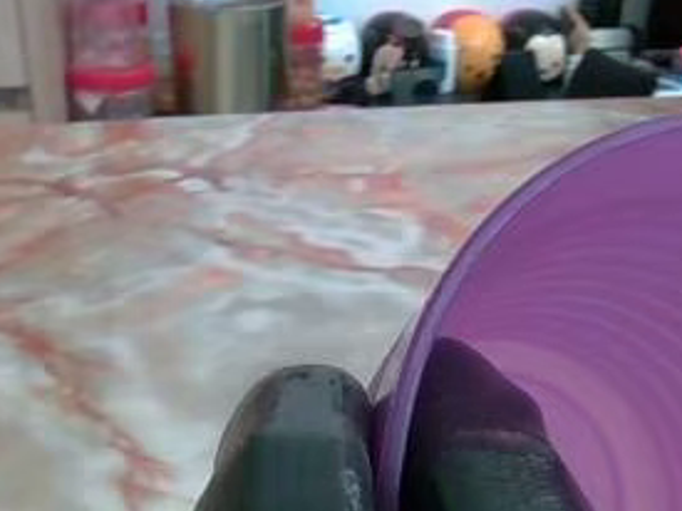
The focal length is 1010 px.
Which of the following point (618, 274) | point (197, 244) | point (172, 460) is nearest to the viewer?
point (618, 274)

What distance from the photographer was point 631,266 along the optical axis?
134 mm

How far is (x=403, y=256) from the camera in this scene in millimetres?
587

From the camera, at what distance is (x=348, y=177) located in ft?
2.341

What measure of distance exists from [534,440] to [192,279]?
48.8 cm

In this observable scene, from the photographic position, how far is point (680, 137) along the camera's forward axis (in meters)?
0.101

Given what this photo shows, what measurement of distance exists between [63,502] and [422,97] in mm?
1128

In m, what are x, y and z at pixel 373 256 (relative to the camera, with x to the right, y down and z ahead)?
(0.018, 0.002, 0.586)

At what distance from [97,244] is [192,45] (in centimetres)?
64.9

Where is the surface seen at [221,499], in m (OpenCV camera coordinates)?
(-0.008, 0.017, 0.069)

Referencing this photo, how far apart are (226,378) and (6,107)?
1.927 ft

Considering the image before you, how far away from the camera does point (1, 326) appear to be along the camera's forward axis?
1.639 feet

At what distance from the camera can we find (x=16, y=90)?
36.92 inches

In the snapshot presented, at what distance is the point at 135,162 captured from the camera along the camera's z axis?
734 millimetres

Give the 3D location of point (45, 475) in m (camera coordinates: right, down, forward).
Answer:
(-0.117, 0.087, 0.384)

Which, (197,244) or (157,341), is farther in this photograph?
(197,244)

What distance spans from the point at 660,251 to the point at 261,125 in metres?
0.713

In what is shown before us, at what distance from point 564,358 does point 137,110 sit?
3.473 feet

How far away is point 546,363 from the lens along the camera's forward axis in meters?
0.152

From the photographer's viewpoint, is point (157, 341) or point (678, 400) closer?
point (678, 400)

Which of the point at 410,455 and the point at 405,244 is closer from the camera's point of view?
the point at 410,455

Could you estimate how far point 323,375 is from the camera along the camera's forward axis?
3.42 inches

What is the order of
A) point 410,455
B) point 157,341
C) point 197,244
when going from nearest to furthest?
point 410,455
point 157,341
point 197,244
